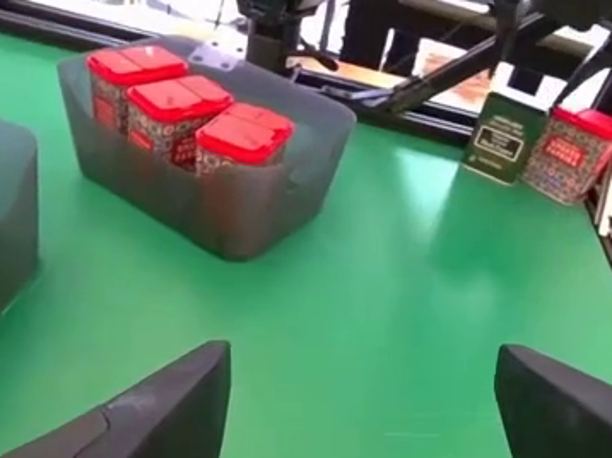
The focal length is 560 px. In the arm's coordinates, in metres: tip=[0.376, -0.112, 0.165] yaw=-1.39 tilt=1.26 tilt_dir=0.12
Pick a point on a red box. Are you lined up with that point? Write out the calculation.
Red box: pixel (175, 106)
Where the gripper would land if lowered straight down: below the picture
Error right in the picture ≈ -0.087 m
Error up in the picture ≈ 0.285 m
Picture right, in the arm's axes = (cos(yaw), sin(yaw)) = (cos(-1.39), sin(-1.39)) = (0.180, -0.984)
Picture up, in the arm's axes = (-sin(yaw), cos(yaw)) = (0.984, 0.180)
Move = error right × picture right + error up × picture up = -0.087 × (0.180, -0.984) + 0.285 × (0.984, 0.180) = (0.265, 0.137) m
New position = tip + move = (0.376, -0.112) + (0.265, 0.137) = (0.641, 0.025) m
Distance to move = √(0.265² + 0.137²) = 0.298 m
Lined up (within 0.02 m)? 0.298 ≥ 0.02, so no
